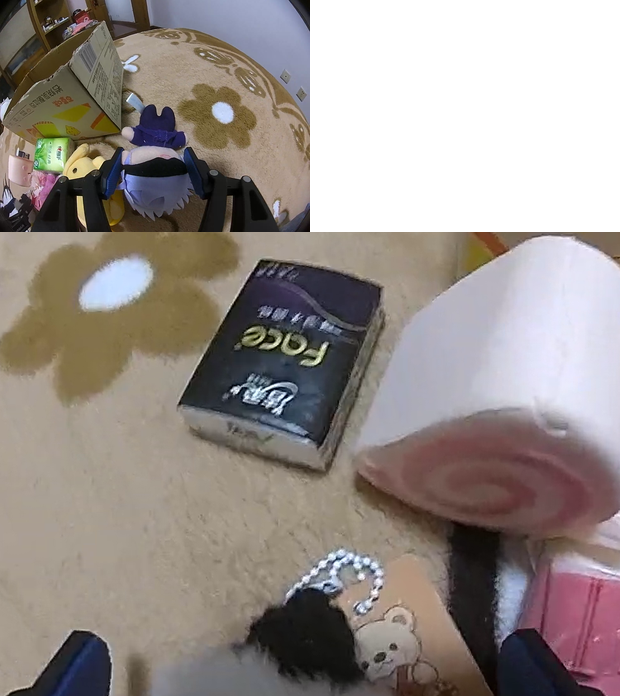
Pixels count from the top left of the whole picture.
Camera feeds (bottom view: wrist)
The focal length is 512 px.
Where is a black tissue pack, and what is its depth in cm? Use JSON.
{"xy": [285, 361], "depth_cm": 14.6}
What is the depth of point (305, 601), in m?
0.12
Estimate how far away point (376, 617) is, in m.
0.13
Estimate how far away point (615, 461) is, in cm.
8.1
